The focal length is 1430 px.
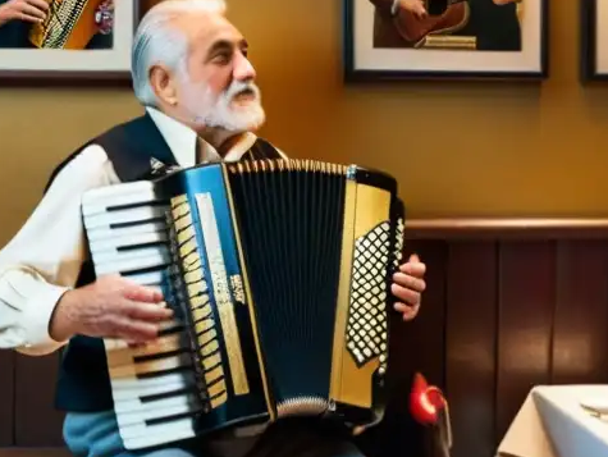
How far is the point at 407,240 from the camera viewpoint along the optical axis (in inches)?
138

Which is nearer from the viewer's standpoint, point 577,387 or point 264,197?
point 264,197

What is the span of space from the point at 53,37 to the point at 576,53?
1316 mm

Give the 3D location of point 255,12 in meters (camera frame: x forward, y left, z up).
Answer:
(3.57, 0.12, 0.54)

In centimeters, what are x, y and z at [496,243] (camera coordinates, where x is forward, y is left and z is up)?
(359, -48, -4)

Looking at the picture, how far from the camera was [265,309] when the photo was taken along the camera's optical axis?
2.71 m

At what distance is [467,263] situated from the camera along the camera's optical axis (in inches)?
141

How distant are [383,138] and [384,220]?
809 mm

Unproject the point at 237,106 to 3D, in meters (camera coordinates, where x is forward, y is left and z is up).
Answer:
(3.04, 0.14, 0.26)

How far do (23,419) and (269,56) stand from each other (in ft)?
3.54

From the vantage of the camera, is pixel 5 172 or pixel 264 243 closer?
pixel 264 243

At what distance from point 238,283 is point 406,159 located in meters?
1.04

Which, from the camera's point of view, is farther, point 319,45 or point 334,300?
point 319,45

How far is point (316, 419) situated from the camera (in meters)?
2.92

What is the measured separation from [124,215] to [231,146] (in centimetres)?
51

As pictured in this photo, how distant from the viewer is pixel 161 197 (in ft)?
8.73

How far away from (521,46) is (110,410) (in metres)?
1.43

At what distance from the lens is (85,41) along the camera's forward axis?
348 cm

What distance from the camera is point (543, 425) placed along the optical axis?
3.34 metres

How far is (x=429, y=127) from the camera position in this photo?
11.9 ft

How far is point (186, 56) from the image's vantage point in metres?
3.07
